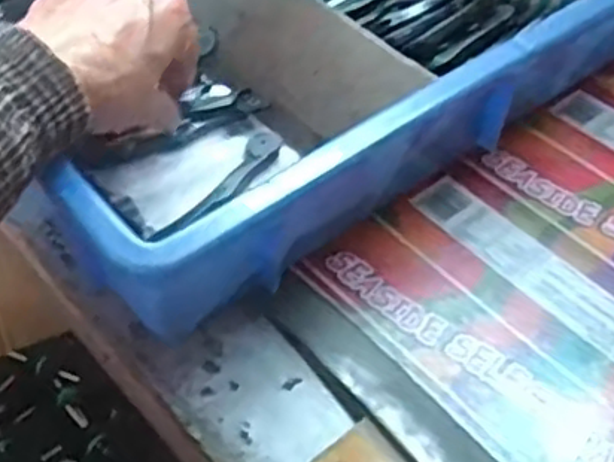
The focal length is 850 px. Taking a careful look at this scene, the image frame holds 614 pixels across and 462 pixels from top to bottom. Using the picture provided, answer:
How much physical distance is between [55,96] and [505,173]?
0.254 meters

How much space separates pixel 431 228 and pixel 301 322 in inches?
3.48

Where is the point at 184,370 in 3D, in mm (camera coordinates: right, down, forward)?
(-53, 60, 368)

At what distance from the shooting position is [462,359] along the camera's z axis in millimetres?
382

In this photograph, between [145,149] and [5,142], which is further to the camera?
[145,149]

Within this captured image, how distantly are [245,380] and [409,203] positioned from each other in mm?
133

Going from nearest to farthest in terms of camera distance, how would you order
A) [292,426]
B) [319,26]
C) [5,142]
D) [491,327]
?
[5,142] → [292,426] → [491,327] → [319,26]

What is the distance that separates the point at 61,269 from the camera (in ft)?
1.302

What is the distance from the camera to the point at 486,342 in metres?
0.389

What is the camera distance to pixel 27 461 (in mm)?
567

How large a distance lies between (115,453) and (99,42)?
348mm

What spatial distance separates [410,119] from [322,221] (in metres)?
0.062

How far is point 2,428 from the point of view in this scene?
585mm

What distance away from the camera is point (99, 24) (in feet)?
1.094

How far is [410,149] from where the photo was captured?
1.333 feet

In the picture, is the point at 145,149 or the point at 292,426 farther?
the point at 145,149

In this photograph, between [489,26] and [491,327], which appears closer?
[491,327]

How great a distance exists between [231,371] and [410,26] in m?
0.211

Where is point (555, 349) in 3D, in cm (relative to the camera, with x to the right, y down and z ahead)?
(10.7, 5.1, 39.0)

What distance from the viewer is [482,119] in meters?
0.440

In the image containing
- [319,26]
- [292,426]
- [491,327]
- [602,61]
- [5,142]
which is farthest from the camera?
[602,61]

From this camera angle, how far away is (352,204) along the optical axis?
0.403 meters

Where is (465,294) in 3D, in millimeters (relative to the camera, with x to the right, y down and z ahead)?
(72, 29, 407)
